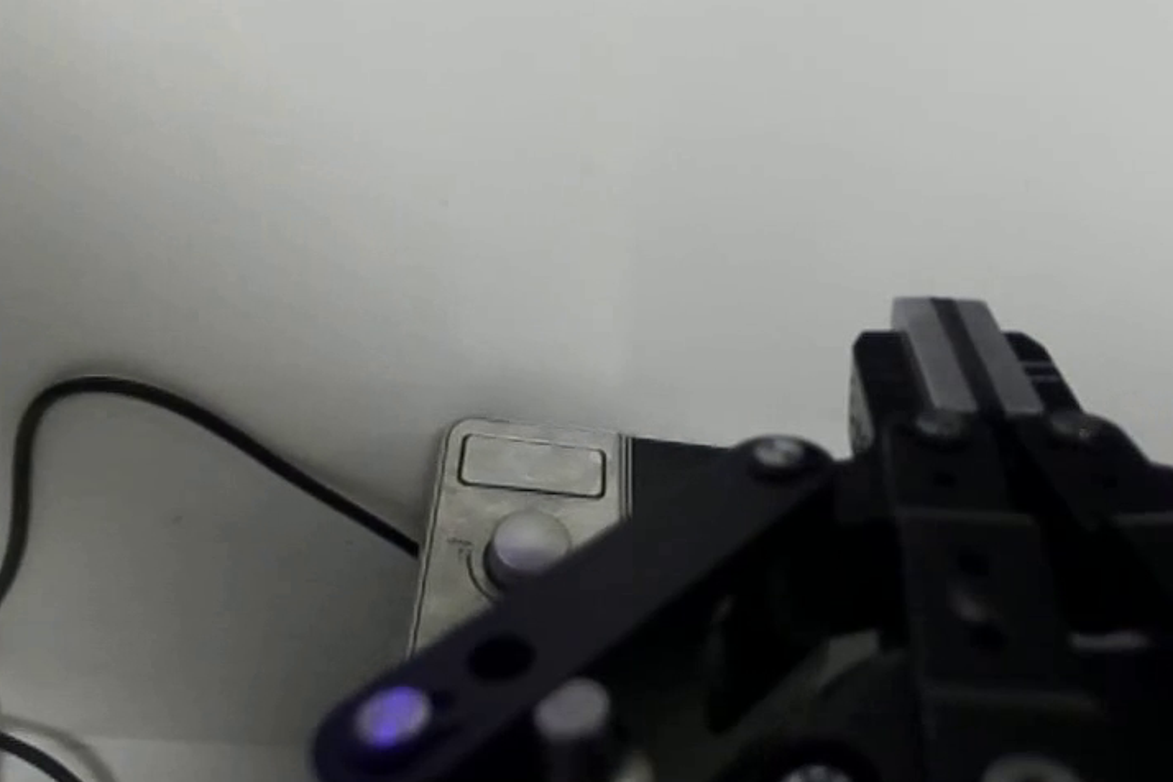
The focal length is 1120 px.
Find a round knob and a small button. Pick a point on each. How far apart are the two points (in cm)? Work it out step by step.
Round knob: at (529, 541), depth: about 42.6 cm
Small button: at (508, 464), depth: about 46.8 cm
Gap in the image plane: about 2.6 cm
Depth gap = 46.8 - 42.6 = 4.2 cm
Distance = sqrt(gap in the image plane^2 + depth gap^2) = sqrt(2.6^2 + 4.2^2) = 4.9 cm
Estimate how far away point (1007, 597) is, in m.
0.09
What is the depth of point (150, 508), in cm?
52.5
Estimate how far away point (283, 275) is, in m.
0.45
